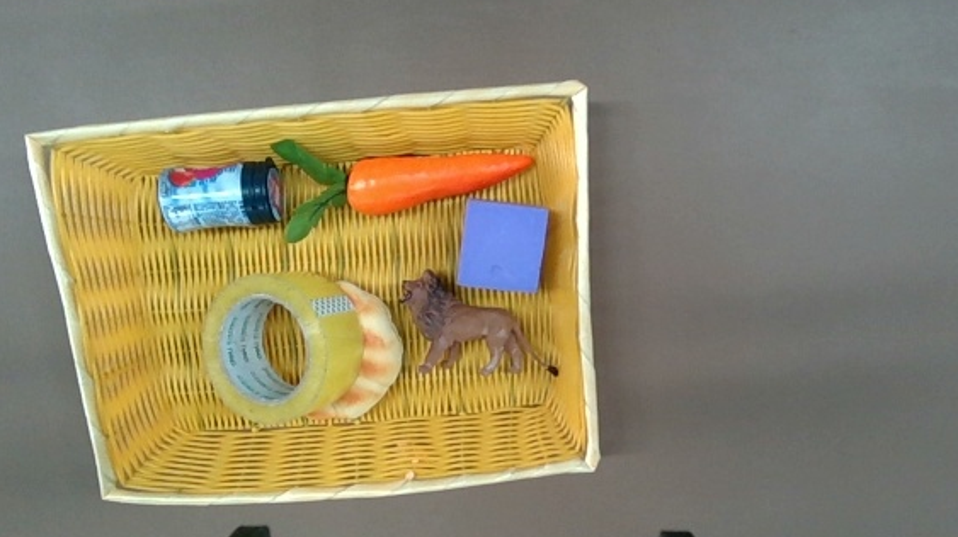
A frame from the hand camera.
**is the purple cube thinner than 3 cm across
[a] No
[b] Yes**
a

**To pick up the tape @ (244, 376), how wide is it across?
[a] 8.3 cm
[b] 12.0 cm
[c] 4.0 cm
[d] 5.7 cm**
b

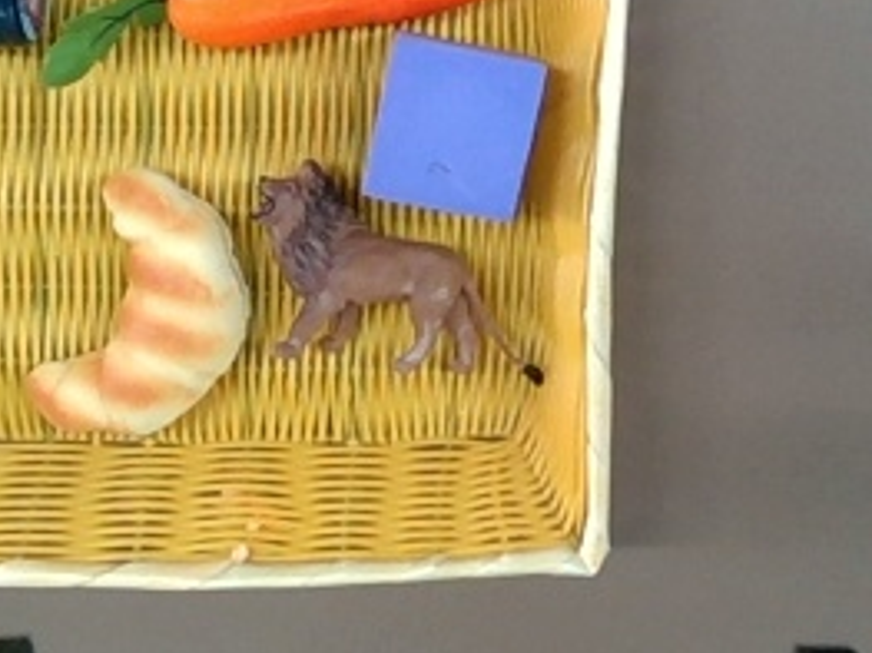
**is the purple block thinner than 4 cm across
[a] Yes
[b] No**
b

